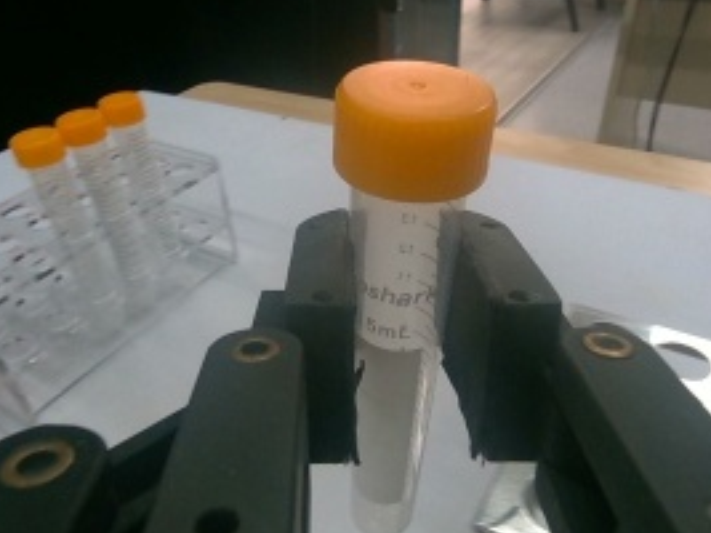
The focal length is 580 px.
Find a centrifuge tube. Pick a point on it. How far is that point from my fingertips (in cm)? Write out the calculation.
Where the fingertips would meet: pixel (402, 300), depth: about 11.2 cm
Centrifuge tube: pixel (123, 110), depth: about 27.9 cm
Forward = object depth - fingertip depth = 27.9 - 11.2 = 16.7 cm
Right of the fingertips: about -12.1 cm
Down from the fingertips: about -8.2 cm
Straight-line distance = sqrt(forward^2 + right^2 + down^2) = sqrt(16.7^2 + (-12.1)^2 + (-8.2)^2) = 22.2 cm
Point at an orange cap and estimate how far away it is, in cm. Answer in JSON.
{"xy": [416, 107], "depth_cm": 6.5}
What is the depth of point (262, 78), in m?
1.50
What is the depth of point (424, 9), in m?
1.76
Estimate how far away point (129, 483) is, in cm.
6.9
